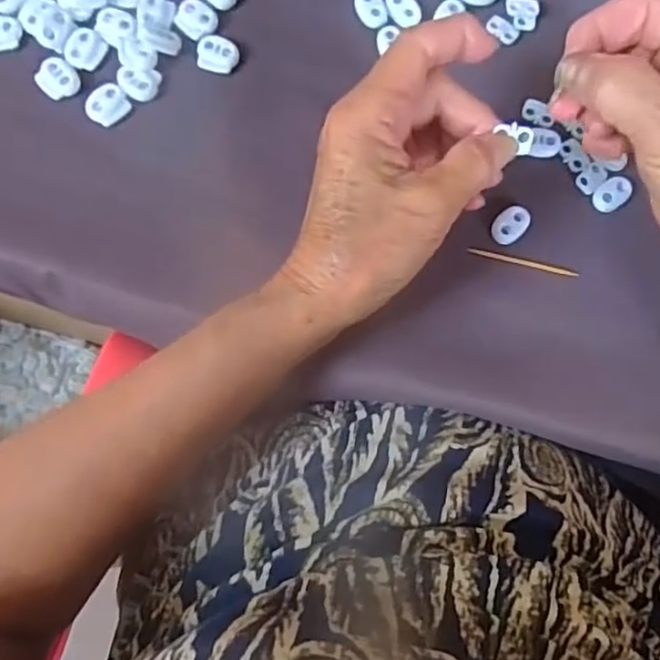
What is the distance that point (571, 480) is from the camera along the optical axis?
31.2 centimetres

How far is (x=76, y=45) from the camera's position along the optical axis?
0.36m

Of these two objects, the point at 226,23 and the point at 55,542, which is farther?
the point at 226,23

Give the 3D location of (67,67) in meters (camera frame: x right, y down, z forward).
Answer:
(-0.138, -0.137, 0.363)

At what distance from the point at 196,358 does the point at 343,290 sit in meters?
0.07

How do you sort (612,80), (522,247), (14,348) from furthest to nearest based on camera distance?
(14,348) > (522,247) > (612,80)

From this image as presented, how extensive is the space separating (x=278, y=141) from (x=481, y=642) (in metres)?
0.28

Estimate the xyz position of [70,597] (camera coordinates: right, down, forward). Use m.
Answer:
(-0.115, 0.120, 0.282)

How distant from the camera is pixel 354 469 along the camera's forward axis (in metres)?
0.30

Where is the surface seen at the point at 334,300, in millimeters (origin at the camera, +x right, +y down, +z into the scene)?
(3, -11, 268)

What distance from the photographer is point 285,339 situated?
10.71 inches

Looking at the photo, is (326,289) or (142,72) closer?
(326,289)

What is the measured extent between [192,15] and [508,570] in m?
0.33

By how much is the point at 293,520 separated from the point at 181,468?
56 mm

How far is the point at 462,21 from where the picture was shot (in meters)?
0.28

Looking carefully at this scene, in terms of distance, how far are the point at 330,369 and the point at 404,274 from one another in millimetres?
97

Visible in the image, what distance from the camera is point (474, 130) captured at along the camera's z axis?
11.55 inches

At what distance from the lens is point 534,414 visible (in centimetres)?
35.8

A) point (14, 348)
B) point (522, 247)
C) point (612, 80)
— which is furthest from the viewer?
point (14, 348)

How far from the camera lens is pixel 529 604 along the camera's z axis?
0.769 ft

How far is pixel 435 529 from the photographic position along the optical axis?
264 millimetres

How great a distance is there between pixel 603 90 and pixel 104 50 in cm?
26.1

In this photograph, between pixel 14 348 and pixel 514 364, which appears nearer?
pixel 514 364
